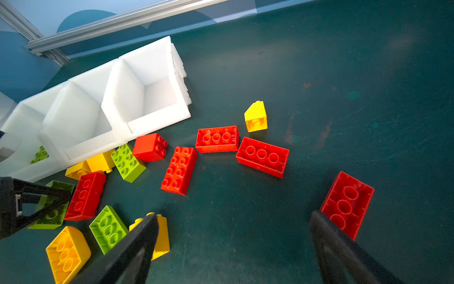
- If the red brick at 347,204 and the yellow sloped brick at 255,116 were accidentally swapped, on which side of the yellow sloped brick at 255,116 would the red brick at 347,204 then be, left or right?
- Left
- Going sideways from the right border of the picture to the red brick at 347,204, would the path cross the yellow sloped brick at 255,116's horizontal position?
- No
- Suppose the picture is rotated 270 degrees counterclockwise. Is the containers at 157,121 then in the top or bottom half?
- Top
